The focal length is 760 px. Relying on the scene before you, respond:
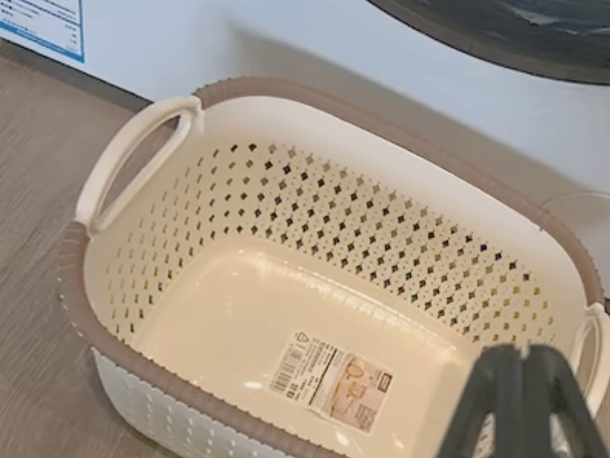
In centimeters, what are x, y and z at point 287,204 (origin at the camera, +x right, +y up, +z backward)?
(-1.1, 1.7, -57.4)

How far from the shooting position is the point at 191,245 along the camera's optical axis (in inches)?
22.42

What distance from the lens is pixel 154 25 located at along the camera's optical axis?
576mm

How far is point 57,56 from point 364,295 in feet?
0.963

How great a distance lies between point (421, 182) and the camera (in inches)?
20.34

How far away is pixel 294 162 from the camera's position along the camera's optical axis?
0.547 meters

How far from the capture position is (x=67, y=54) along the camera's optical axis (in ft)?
2.091

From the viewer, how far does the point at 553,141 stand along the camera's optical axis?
507 mm

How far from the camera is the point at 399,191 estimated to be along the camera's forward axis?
0.530 metres

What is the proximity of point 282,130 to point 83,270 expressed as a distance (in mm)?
164

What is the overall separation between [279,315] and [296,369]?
0.045 m

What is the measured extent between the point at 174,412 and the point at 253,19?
266 millimetres

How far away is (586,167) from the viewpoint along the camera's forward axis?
51.2 cm

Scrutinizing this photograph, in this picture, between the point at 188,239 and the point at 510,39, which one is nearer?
the point at 510,39

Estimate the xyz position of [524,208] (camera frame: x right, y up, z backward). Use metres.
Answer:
(0.144, 0.014, -0.491)

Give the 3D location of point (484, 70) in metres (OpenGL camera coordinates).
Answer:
(0.115, 0.105, -0.489)

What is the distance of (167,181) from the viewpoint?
19.53 inches

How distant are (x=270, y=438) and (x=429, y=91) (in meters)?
0.260

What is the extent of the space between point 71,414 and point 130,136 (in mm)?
186
